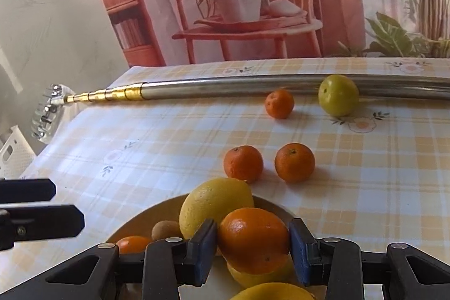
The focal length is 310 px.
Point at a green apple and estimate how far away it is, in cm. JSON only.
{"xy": [338, 94], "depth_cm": 32.8}
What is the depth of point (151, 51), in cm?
99.0
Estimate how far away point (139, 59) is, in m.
1.033
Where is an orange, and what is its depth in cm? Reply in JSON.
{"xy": [254, 239], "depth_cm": 12.3}
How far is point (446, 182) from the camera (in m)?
0.242
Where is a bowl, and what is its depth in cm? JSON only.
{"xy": [143, 216], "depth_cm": 26.0}
